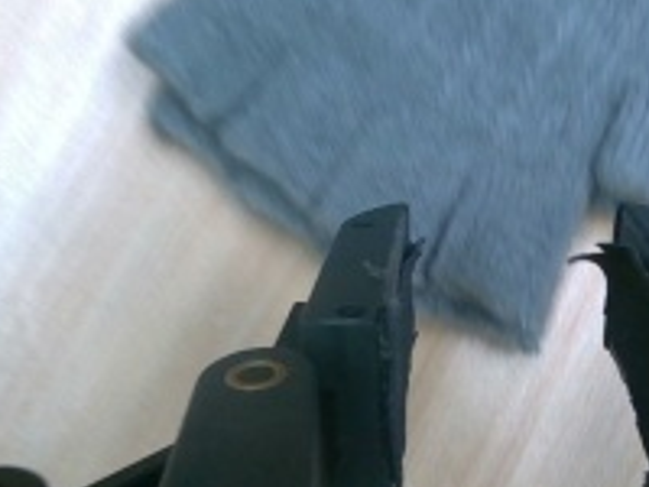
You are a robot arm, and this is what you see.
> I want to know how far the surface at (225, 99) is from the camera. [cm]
15.3
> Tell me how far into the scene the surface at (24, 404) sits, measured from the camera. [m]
0.146
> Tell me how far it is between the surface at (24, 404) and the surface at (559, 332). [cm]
10.8
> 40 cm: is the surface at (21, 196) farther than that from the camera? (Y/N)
N
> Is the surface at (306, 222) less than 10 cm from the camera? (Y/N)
N
